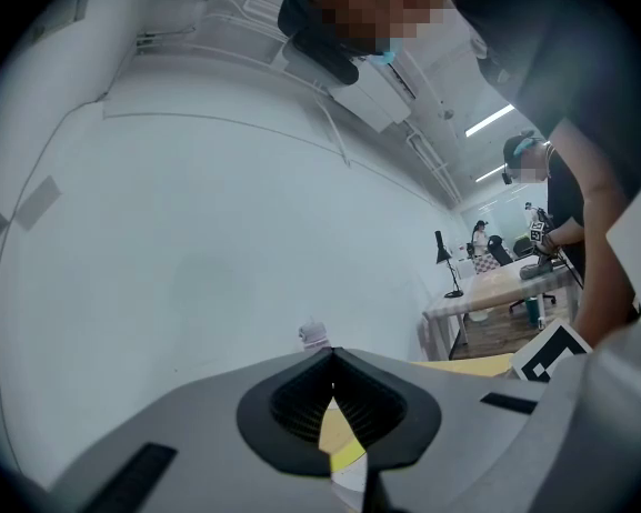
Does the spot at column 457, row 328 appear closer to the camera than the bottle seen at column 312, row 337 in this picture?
No

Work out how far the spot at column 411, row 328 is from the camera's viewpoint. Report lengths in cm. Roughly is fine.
Approx. 105 cm

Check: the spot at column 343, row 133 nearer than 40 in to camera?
No

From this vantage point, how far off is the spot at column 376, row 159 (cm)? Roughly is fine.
Approx. 192 cm

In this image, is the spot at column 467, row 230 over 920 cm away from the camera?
No

